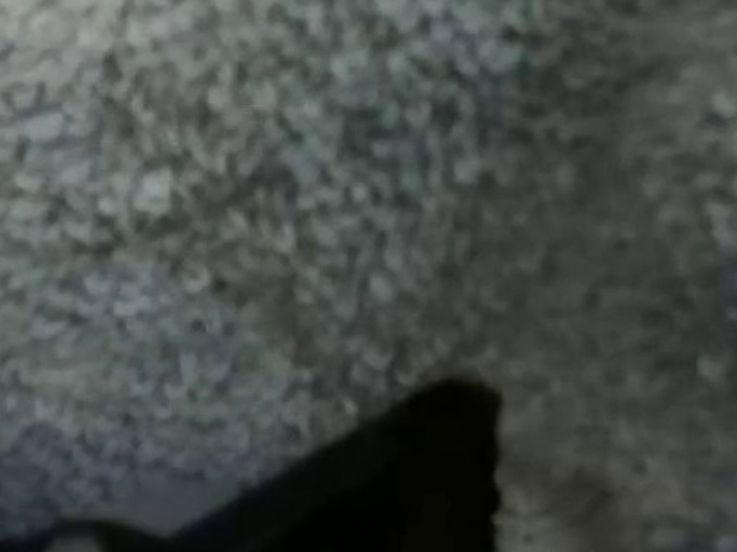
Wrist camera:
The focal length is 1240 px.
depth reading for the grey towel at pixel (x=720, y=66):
113 millimeters
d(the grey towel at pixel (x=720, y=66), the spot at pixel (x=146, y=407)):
67 millimeters
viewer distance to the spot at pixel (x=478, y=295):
131 millimeters
